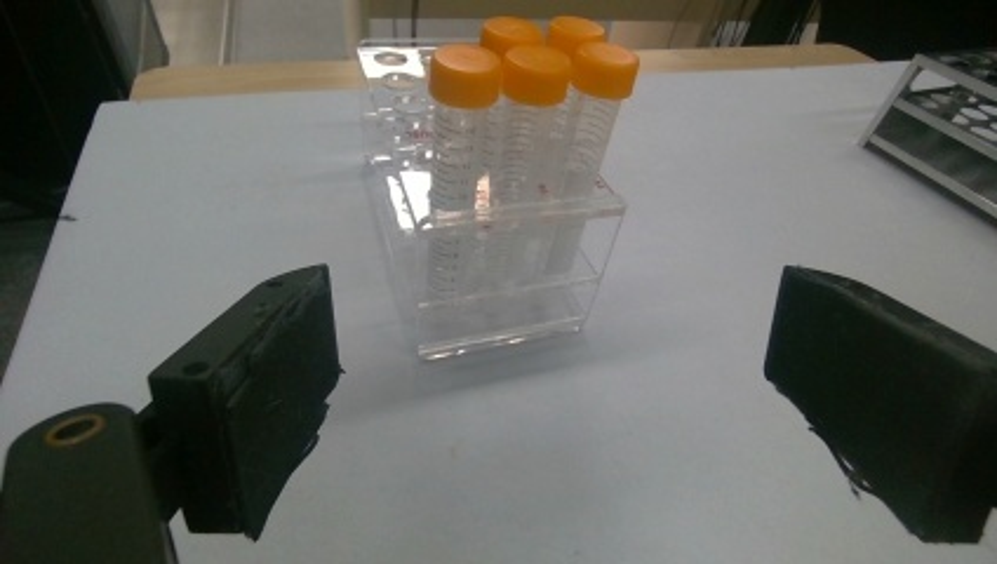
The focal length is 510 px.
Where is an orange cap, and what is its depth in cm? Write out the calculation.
Location: (466, 66)
Endpoints: (431, 76), (499, 76)
Apparent size = 499 - 431 = 68 px
True size ≈ 2.0 cm
Distance = focal length · true size / apparent size = 510 · 2.0 / 68 = 15.0 cm
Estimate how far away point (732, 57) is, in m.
0.58
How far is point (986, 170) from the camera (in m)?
0.35
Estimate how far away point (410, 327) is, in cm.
23.0
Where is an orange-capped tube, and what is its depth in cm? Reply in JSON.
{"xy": [572, 29], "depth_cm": 17.6}
